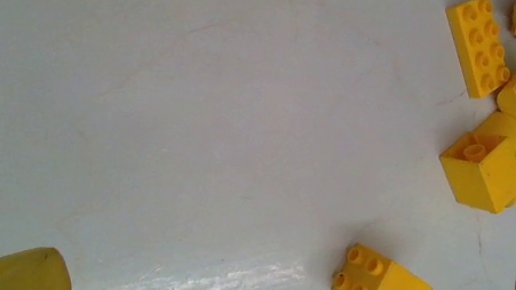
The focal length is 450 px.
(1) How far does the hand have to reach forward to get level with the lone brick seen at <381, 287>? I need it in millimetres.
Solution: Approximately 100 millimetres.
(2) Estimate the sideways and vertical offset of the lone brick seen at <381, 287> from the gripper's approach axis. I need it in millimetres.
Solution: Right: 48 millimetres / down: 116 millimetres.
